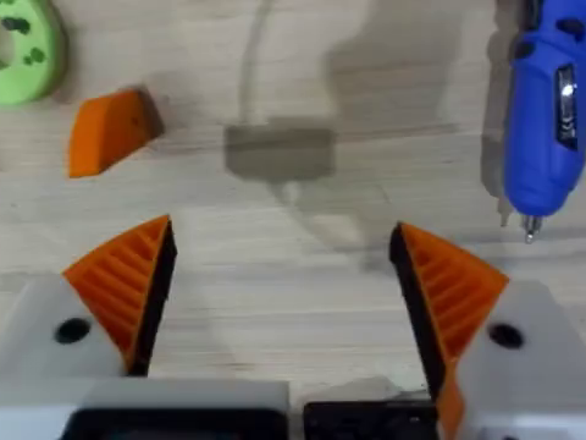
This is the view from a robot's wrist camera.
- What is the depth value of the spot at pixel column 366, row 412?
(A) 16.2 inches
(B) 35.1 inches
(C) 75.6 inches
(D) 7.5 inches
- (A) 16.2 inches
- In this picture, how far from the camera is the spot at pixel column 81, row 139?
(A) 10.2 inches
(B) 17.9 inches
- (A) 10.2 inches
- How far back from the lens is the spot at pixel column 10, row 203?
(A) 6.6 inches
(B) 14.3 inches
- (B) 14.3 inches
